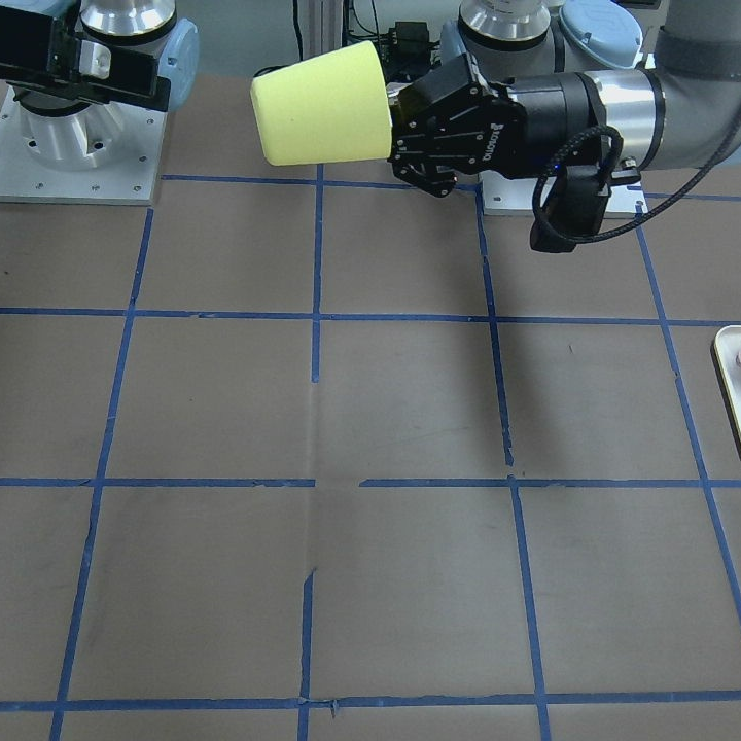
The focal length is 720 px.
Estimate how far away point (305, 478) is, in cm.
85.4
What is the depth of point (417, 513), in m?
0.838
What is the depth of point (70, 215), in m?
1.036
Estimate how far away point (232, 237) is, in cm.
103.0
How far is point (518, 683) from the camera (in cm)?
75.1
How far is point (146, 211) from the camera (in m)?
1.047
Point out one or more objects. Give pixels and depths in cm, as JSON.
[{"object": "black power adapter", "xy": [409, 40], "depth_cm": 223.1}]
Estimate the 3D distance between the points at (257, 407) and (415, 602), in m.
0.304
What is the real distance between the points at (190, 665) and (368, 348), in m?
0.435
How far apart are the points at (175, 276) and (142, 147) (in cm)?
24.9
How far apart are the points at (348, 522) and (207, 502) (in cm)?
16.5
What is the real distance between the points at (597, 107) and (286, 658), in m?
0.598
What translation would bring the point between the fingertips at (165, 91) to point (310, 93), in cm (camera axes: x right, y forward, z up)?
9.1, 0.7, 0.2
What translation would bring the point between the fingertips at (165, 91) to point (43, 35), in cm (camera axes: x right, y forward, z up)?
-3.7, -8.8, -0.7
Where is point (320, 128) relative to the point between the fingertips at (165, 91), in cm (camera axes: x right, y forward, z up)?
9.7, 1.6, -1.8
